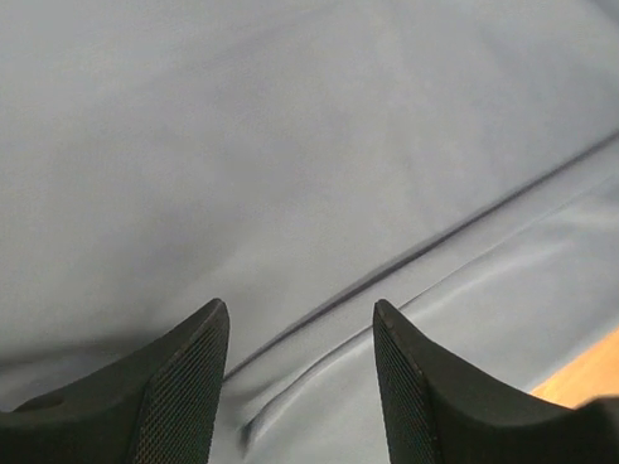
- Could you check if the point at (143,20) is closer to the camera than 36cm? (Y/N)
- Y.
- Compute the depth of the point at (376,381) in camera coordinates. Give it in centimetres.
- Approximately 23.8cm.
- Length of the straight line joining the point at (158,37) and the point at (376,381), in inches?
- Just about 6.9in.
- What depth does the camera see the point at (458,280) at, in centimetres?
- Its depth is about 23.9cm.
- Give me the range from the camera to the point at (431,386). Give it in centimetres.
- Looks like 8.1cm.
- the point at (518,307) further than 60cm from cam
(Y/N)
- N.
